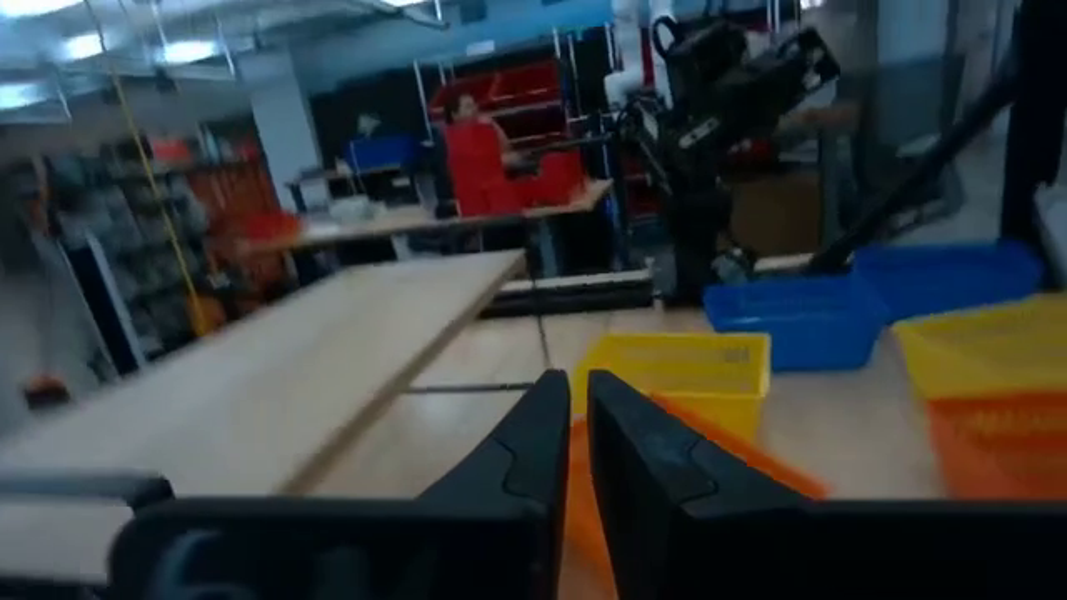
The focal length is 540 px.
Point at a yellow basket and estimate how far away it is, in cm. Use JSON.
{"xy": [702, 369], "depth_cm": 48.3}
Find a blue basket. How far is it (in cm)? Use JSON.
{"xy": [802, 302], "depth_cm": 58.0}
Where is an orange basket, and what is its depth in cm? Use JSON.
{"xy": [997, 434], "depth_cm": 33.0}
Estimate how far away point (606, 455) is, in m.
0.091
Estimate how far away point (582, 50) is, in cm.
460.2
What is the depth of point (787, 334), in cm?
50.5
